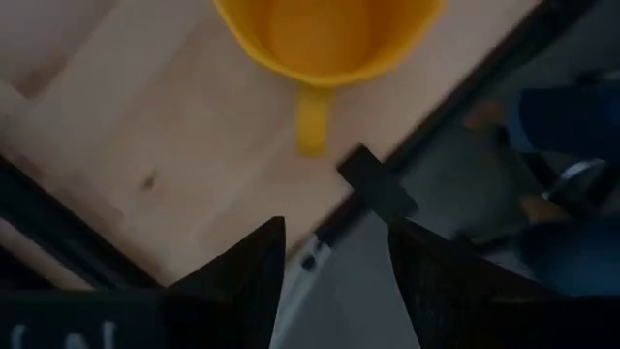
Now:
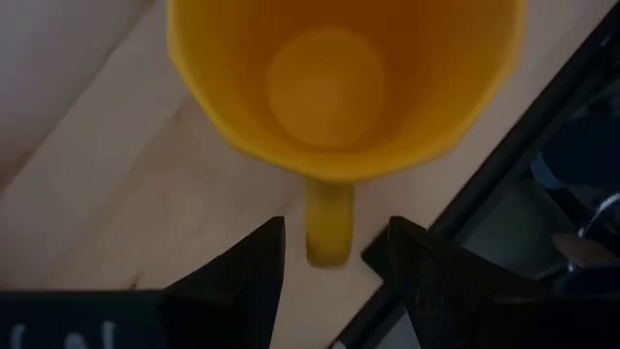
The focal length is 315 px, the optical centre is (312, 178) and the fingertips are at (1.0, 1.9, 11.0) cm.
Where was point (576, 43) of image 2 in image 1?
[533, 4]
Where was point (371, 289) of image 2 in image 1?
[342, 191]
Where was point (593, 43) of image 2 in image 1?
[544, 7]
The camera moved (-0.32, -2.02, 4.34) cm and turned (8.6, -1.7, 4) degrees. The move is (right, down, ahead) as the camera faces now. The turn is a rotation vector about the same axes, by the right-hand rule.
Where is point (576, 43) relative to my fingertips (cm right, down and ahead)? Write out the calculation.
Match in image 1: (533, 4)
Lens distortion: small
With the camera's turn undone = (533, 4) rotated by (-8.6, 1.7, -4) degrees = (520, 45)
Shift in x = 520 - 576 = -56 px
Pixels from centre = 520 - 312 = 208 px
Depth = (focal length · move right - pixels from centre · move ahead) / shift = (315 · (-0.32) - 208 · 4.34) / (-56) = (-100.8 - 902.72) / (-56) = -1003.52 / (-56) = 17.9 cm
Right of the camera ≈ 15.2 cm
Down from the camera ≈ -7.8 cm
From the fingertips = (right, down, depth) - fingertips = (15.2, -7.8, 17.9) - (1.0, 1.9, 11.0) = (14.2, -9.7, 6.9) cm
If I closed now, would that point be between the fingertips? no
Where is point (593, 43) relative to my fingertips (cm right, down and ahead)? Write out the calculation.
Match in image 1: (544, 7)
Lens distortion: small
With the camera's turn undone = (544, 7) rotated by (-8.6, 1.7, -4) degrees = (531, 46)
Shift in x = 531 - 593 = -62 px
Pixels from centre = 531 - 312 = 219 px
Depth = (focal length · move right - pixels from centre · move ahead) / shift = (315 · (-0.32) - 219 · 4.34) / (-62) = (-100.8 - 950.46) / (-62) = -1051.26 / (-62) = 17.0 cm
Right of the camera ≈ 15.4 cm
Down from the camera ≈ -7.3 cm
From the fingertips = (right, down, depth) - fingertips = (15.4, -7.3, 17.0) - (1.0, 1.9, 11.0) = (14.4, -9.2, 6.0) cm
If I closed now, would that point be between the fingertips? no
